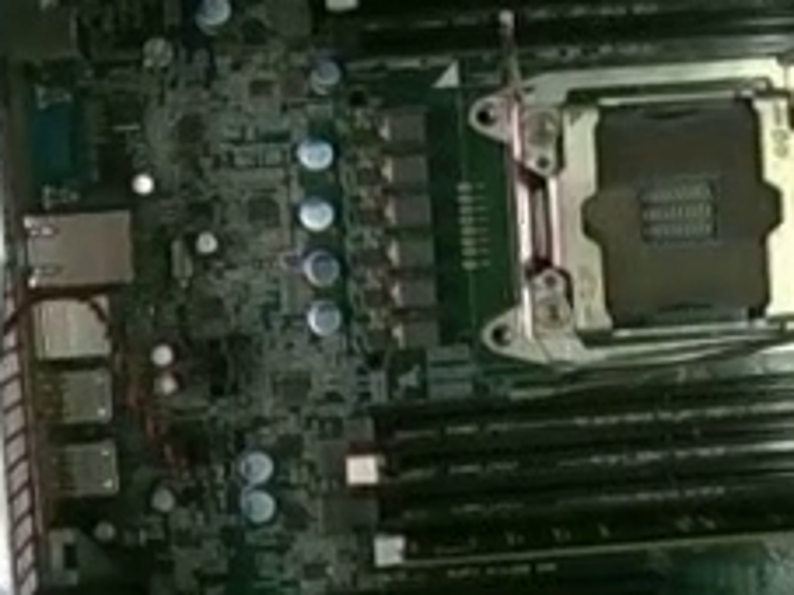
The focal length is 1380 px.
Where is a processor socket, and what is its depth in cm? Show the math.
Position in the image: (676, 194)
Edges: (667, 65), (682, 359)
Span in pixels = √((682 - 667)² + (359 - 65)²) = 294 px
True span ≈ 7.5 cm
Distance = focal length × true span / span in pixels = 1380 × 7.5 / 294 = 35.2 cm
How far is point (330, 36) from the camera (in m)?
0.347
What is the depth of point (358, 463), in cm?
33.4
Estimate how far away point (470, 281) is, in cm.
35.1
